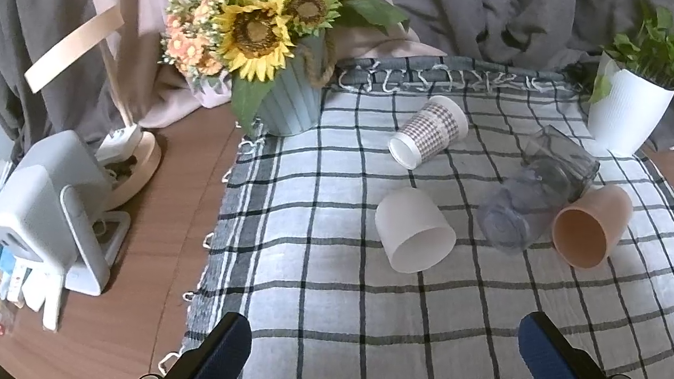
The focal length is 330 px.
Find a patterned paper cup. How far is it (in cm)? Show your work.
Position in the image: (430, 130)
Edge pixels: (414, 114), (440, 152)
Apparent span = sqrt((440 - 414)**2 + (152 - 114)**2) = 46 px
Real span ~ 6.1 cm
Distance from the camera = focal length * real span / apparent span = 330 * 6.1 / 46 = 43.8 cm
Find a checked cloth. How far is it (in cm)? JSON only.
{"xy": [389, 340], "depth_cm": 29.3}
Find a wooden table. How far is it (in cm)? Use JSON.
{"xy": [149, 244], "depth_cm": 36.9}
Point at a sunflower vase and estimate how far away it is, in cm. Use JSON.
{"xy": [287, 95], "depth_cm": 42.2}
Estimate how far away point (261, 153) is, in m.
0.464
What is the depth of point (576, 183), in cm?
36.2
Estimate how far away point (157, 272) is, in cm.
34.2
